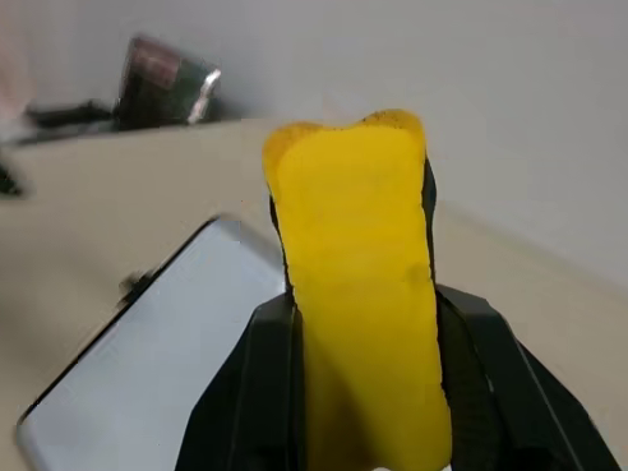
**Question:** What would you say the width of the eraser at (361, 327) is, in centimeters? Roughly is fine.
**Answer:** 2

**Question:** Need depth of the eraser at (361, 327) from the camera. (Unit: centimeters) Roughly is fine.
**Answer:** 8

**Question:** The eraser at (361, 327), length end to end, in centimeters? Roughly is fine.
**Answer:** 6

